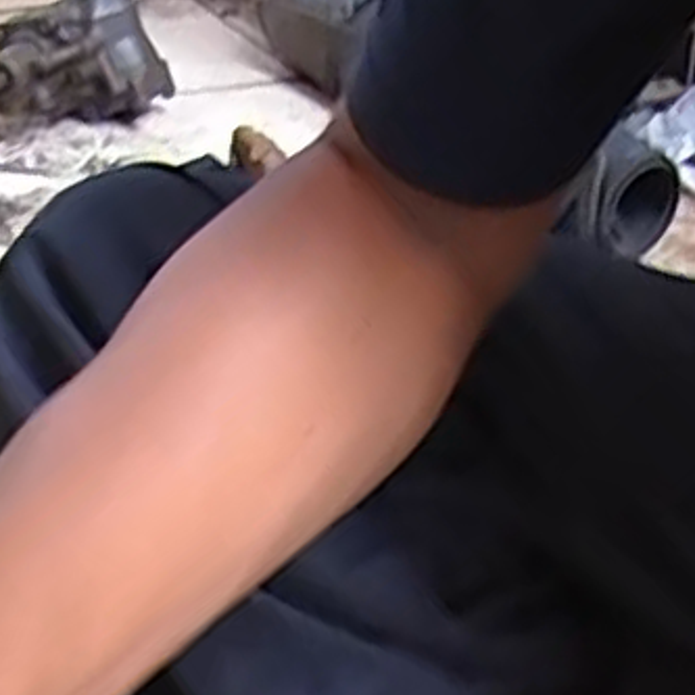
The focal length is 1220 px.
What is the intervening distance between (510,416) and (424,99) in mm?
130

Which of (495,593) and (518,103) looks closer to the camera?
(518,103)

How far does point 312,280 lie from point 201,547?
89 millimetres

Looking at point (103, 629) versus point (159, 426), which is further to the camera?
point (159, 426)

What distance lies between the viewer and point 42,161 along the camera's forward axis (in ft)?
3.802

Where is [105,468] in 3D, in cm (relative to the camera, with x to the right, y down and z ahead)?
(-5.8, 2.9, 29.5)

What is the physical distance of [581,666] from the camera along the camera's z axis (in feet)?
1.295

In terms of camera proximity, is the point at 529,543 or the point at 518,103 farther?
the point at 529,543

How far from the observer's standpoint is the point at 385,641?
373mm

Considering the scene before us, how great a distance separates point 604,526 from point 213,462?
168 millimetres

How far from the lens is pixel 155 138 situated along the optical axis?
1.220 metres

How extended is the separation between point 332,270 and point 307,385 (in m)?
0.041

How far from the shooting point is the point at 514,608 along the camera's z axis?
398mm

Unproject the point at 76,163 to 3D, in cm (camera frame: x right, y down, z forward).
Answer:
(-25.5, -17.3, 114.6)

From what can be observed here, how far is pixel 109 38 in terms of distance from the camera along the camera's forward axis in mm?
1190

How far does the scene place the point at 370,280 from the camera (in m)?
0.366

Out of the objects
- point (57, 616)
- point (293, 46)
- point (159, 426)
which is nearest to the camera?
point (57, 616)

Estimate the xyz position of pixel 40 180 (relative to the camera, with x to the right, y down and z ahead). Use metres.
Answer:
(-0.281, -0.153, 1.117)

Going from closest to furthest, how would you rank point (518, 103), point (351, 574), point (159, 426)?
point (159, 426) → point (518, 103) → point (351, 574)

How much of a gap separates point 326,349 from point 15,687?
13.1 centimetres

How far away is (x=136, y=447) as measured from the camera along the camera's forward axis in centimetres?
30.3

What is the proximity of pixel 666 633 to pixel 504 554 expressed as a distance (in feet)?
0.193

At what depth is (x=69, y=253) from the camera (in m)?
0.467
